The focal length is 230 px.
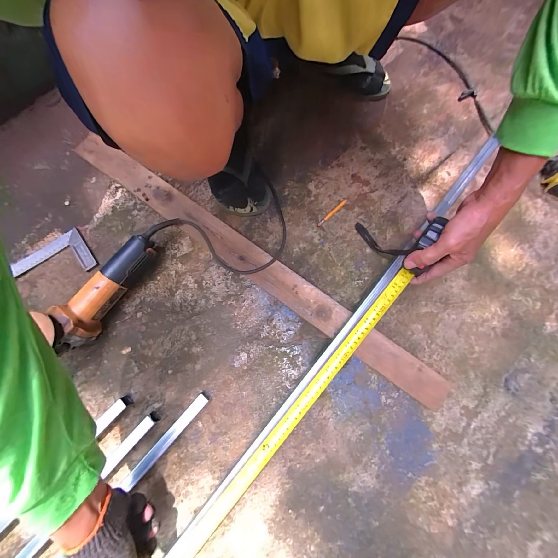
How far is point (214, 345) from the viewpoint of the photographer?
0.44 m

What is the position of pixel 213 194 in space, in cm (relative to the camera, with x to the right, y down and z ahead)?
(-13.8, -17.9, 49.4)

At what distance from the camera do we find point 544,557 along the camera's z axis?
1.187 feet

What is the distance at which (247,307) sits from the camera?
1.504 ft

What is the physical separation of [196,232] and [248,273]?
138 millimetres

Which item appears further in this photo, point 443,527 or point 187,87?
point 443,527

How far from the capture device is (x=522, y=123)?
0.793 ft

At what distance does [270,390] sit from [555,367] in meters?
0.51

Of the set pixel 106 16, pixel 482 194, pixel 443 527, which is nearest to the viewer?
pixel 106 16

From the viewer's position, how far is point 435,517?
0.38m

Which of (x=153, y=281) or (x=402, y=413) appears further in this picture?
(x=153, y=281)

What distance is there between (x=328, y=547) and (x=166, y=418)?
334 millimetres

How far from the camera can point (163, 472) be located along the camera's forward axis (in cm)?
40.0

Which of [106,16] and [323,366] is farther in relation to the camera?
[323,366]

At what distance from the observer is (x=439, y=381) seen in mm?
400

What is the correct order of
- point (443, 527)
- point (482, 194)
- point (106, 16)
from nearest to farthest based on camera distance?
point (106, 16), point (482, 194), point (443, 527)

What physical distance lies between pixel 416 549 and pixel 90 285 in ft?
2.26

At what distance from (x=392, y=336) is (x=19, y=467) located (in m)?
0.51

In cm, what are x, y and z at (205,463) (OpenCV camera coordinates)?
(-12.7, 31.8, 40.4)

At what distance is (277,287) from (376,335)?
19.8cm

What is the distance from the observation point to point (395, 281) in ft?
1.30

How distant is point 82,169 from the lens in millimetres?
532

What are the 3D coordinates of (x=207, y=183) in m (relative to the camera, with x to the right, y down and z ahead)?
(-0.156, -0.209, 0.515)
